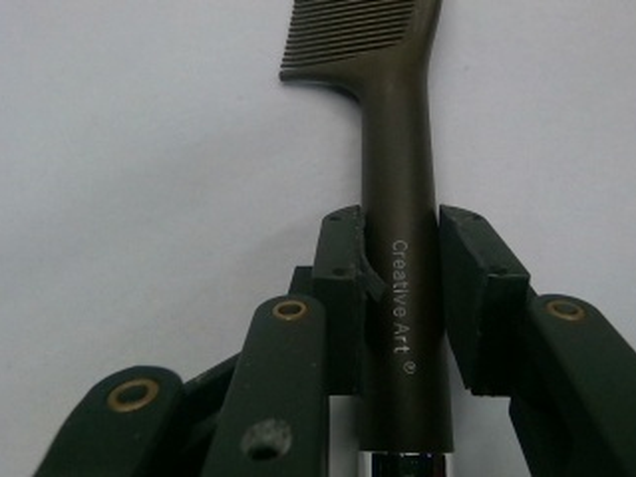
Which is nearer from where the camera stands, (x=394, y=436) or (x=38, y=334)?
(x=394, y=436)

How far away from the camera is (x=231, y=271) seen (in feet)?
0.37

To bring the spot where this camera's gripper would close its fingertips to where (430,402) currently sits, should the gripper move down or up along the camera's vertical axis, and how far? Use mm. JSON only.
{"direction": "down", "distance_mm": 29}

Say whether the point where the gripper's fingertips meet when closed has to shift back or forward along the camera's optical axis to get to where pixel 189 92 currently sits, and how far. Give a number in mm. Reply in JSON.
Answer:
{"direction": "forward", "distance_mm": 26}

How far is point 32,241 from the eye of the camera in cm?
11.8

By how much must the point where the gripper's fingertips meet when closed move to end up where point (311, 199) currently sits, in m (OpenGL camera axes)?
(-0.021, 0.013, -0.010)

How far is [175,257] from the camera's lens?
0.378 feet

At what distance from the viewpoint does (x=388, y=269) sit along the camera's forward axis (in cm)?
9.1

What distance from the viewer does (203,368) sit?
0.341ft

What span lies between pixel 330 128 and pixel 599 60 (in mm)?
96

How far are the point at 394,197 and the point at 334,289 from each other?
1.20 inches

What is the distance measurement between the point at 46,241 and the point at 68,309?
2.0 centimetres

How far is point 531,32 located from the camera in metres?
0.14

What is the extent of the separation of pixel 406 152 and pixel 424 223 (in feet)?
0.06

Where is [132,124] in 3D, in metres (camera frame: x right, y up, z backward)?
(-0.054, 0.034, -0.132)

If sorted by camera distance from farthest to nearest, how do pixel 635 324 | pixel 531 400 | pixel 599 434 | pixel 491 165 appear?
1. pixel 491 165
2. pixel 635 324
3. pixel 531 400
4. pixel 599 434

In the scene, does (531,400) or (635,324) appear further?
(635,324)

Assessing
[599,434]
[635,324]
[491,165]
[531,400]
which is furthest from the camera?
[491,165]

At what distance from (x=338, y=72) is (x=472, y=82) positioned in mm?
48

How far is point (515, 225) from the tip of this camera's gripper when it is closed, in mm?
36

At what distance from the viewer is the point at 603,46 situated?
0.461 ft

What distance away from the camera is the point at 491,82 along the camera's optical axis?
0.444 feet

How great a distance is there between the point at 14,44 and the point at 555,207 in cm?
17.4

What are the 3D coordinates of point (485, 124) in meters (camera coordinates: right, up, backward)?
(0.052, 0.035, -0.129)

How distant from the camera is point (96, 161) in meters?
0.13

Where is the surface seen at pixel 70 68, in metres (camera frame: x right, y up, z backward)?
(-0.077, 0.053, -0.141)

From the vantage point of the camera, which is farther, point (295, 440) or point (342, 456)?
point (342, 456)
